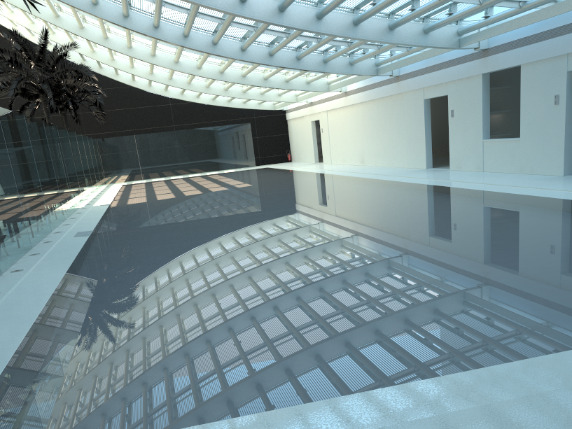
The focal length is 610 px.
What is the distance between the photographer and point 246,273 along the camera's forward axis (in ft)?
25.7

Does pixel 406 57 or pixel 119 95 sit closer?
pixel 406 57

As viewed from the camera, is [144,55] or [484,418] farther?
[144,55]

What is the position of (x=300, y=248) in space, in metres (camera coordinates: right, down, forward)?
(0.21, 0.51, 9.18)

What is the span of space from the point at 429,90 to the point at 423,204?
31.2 ft

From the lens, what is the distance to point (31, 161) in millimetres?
14380

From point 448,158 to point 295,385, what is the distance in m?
23.8

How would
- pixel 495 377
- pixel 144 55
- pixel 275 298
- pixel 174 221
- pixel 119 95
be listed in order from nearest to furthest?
pixel 495 377 → pixel 275 298 → pixel 174 221 → pixel 144 55 → pixel 119 95

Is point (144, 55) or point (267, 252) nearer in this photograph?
point (267, 252)

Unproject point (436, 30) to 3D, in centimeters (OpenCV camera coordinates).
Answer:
(393, -466, 1715)

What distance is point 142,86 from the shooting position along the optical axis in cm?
3915

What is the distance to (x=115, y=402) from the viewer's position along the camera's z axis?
4.00 m

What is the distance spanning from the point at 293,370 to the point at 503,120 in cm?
1749

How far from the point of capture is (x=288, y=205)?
1548 centimetres

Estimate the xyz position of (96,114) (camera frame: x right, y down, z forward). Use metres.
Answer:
(-11.36, -5.81, 39.20)

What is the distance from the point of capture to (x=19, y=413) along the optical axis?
4.00 m

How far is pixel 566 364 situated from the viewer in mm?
3769

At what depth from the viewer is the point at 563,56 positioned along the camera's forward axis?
14487 millimetres

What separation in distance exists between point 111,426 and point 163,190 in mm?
24014

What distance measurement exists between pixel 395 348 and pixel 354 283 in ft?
7.14

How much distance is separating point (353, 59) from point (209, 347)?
18.9 m

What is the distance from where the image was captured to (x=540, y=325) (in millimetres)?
4592

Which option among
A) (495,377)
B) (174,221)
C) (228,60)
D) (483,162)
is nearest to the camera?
(495,377)
